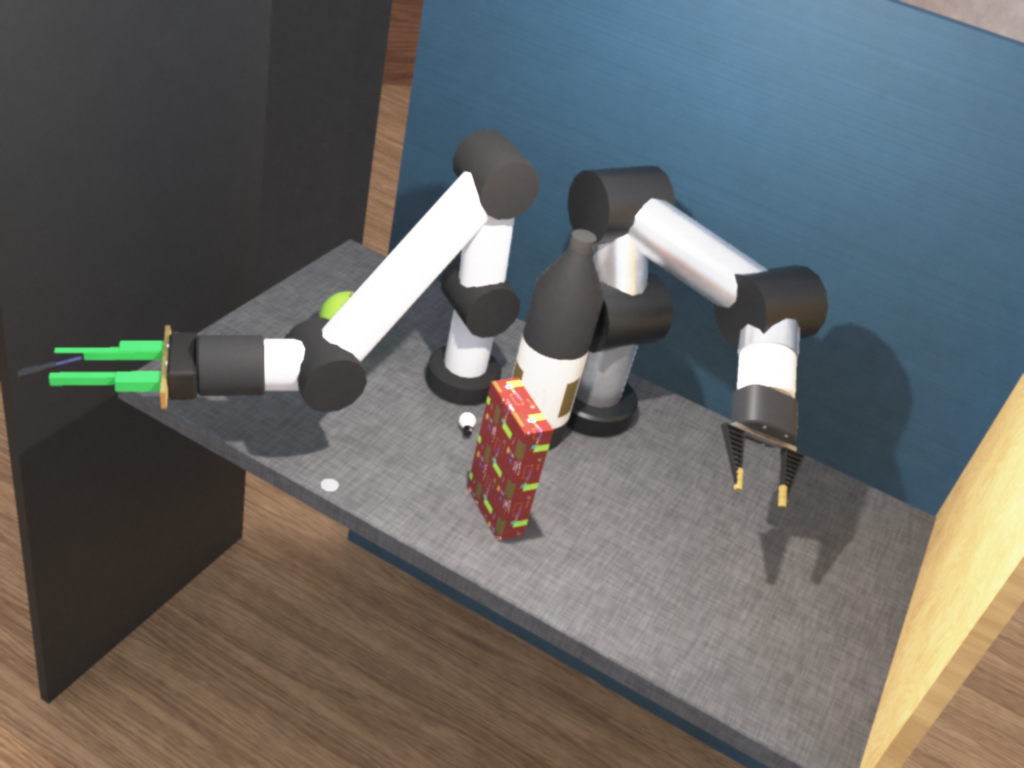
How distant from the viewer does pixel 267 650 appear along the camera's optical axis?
211.8cm

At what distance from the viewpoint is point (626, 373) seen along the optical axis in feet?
4.767

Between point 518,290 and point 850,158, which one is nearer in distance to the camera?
point 850,158

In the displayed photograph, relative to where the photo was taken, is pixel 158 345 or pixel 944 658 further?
pixel 158 345

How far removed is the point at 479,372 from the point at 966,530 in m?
0.648

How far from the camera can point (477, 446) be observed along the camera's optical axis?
51.14 inches

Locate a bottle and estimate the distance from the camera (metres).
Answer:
[560,331], 1.306 metres

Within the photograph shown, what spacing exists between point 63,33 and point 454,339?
2.021 ft

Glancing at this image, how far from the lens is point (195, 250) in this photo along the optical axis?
1728 millimetres

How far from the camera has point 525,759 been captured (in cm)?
203.7

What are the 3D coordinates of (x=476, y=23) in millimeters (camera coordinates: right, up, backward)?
(-55, 556, -1631)

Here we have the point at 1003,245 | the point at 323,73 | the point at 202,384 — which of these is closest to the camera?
the point at 202,384

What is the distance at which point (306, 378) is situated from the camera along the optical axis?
1224 millimetres

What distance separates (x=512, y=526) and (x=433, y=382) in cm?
28.3

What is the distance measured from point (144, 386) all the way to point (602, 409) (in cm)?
60.7

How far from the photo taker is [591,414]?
1455mm

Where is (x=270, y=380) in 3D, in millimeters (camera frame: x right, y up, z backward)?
(-283, 4, -1239)

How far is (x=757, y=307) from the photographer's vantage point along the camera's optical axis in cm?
129.0

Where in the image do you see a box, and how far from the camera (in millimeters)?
(508, 458), 1224 millimeters
